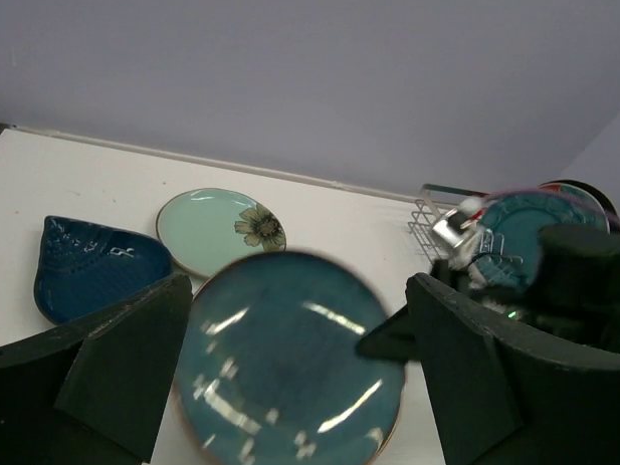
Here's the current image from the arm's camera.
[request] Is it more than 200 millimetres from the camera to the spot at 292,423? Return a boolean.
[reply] True
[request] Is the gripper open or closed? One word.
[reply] Open
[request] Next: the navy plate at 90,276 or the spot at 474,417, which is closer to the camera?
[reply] The spot at 474,417.
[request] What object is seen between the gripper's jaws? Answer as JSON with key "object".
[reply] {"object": "dark teal plate"}
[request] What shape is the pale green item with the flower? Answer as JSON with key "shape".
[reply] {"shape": "round"}
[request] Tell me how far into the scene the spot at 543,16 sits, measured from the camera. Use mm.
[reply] 678 millimetres.
